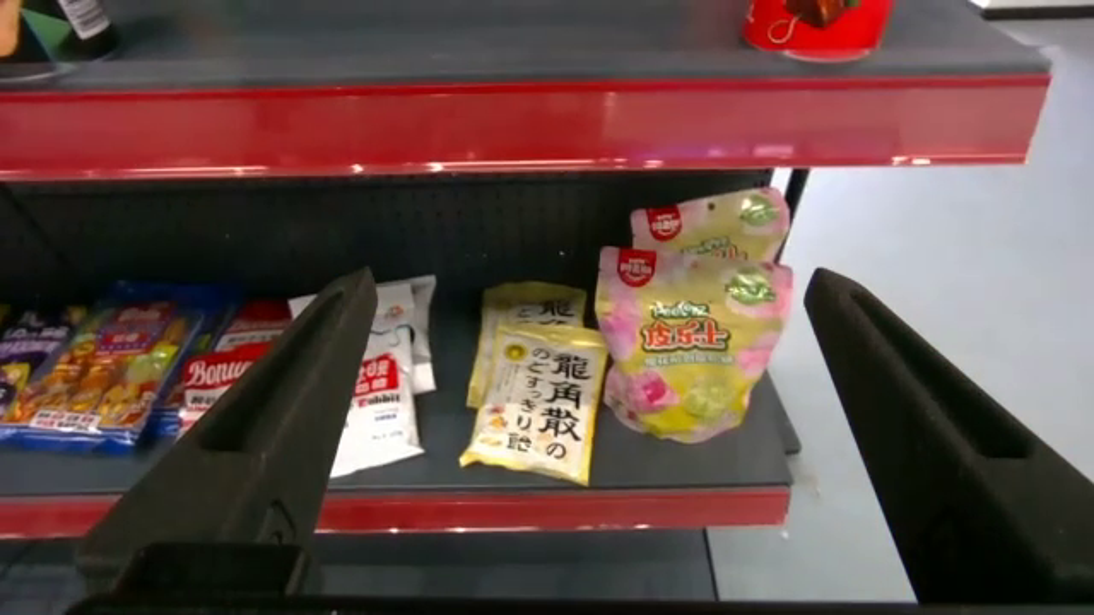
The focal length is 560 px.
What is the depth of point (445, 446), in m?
0.595
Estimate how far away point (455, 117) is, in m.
0.260
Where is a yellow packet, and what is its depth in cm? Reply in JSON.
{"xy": [537, 412], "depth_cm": 59.5}
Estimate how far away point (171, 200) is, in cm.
65.9
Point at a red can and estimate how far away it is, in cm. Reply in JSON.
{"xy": [823, 31], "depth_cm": 25.6}
